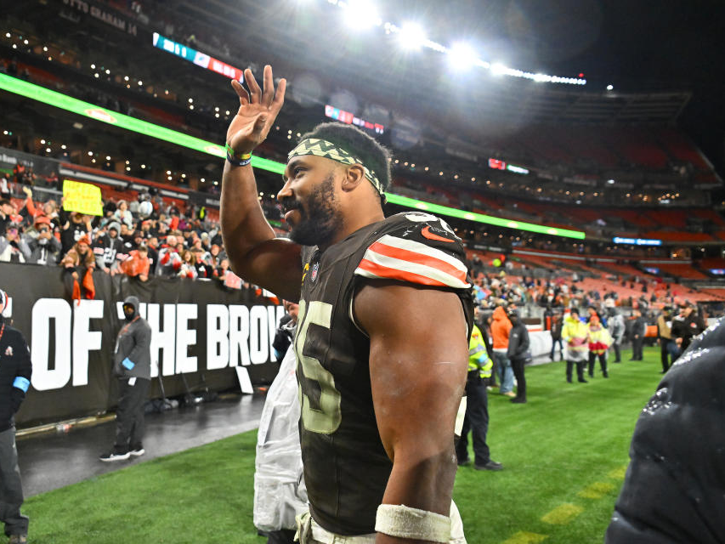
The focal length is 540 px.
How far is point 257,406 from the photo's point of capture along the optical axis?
1002cm

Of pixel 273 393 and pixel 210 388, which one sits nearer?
pixel 273 393

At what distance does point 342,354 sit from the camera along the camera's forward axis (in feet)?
4.52

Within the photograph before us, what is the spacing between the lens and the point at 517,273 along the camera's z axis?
1660 inches

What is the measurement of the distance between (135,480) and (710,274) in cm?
6363

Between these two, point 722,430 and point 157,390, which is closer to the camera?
point 722,430

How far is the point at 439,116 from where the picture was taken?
55.3m

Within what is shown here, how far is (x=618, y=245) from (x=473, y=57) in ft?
84.3

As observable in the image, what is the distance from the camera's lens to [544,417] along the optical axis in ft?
31.5

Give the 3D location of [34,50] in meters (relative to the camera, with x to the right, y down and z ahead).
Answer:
(-16.03, -10.82, 26.14)

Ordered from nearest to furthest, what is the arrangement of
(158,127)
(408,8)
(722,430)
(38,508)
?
1. (722,430)
2. (38,508)
3. (158,127)
4. (408,8)

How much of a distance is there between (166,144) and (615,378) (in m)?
25.5

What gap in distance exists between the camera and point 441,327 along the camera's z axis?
126 centimetres

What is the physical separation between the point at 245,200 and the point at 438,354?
116cm

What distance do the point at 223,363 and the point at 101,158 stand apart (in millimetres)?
24347

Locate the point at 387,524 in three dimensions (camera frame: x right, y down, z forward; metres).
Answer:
(0.05, 0.53, 1.15)

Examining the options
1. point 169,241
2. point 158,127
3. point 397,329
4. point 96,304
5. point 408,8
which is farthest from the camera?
point 408,8

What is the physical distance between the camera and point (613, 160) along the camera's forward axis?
6324 cm

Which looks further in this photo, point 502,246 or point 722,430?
point 502,246

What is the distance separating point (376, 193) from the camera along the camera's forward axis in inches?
71.7

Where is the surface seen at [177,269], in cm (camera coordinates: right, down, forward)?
(-380, -6, 1104)

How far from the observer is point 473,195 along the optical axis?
55.0 metres

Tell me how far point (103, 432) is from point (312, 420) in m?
7.51
